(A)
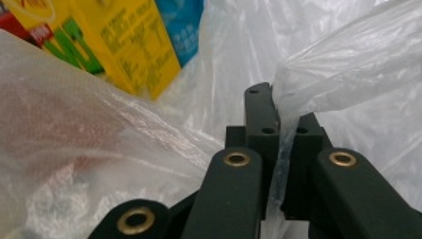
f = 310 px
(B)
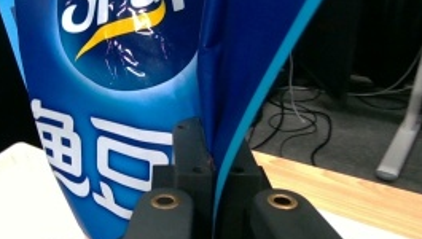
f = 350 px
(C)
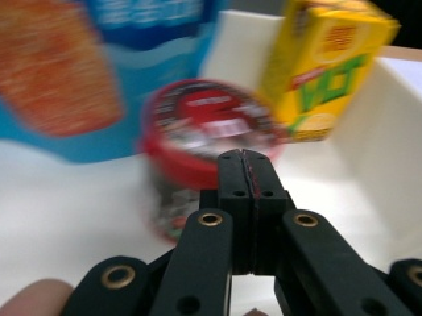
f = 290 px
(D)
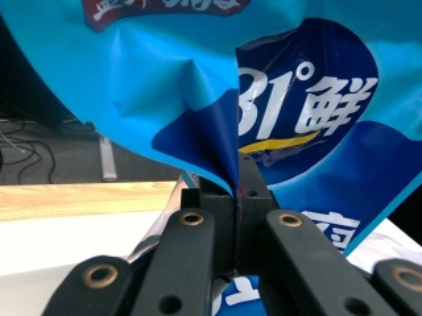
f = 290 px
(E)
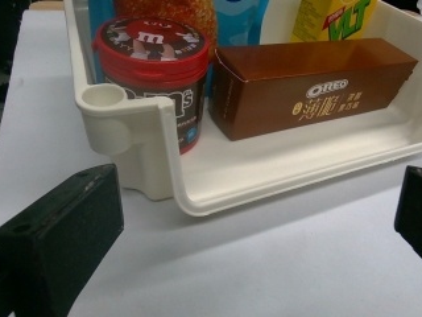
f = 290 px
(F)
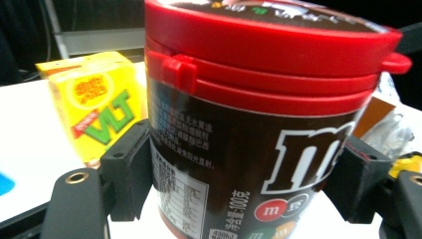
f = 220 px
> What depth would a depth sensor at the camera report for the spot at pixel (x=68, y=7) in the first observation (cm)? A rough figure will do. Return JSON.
{"result_cm": 14}
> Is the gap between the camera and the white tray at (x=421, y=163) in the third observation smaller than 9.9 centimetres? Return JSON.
{"result": false}
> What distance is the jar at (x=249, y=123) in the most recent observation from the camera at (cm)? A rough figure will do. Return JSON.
{"result_cm": 5}
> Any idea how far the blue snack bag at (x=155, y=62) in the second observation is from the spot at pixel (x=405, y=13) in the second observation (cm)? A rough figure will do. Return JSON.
{"result_cm": 187}
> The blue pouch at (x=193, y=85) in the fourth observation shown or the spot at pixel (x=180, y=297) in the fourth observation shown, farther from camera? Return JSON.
{"result": "blue pouch at (x=193, y=85) in the fourth observation shown"}
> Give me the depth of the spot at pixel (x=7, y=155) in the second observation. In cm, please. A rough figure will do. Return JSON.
{"result_cm": 43}
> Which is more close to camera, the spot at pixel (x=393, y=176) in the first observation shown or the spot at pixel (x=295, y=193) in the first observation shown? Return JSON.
{"result": "spot at pixel (x=295, y=193) in the first observation shown"}
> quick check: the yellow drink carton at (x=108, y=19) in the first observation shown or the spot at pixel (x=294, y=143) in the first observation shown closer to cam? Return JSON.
{"result": "spot at pixel (x=294, y=143) in the first observation shown"}
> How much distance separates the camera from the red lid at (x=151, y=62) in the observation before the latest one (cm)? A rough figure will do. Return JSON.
{"result_cm": 15}
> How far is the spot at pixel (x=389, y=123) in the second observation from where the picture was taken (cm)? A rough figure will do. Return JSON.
{"result_cm": 169}
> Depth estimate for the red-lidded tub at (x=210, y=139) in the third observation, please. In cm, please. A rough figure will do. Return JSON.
{"result_cm": 10}
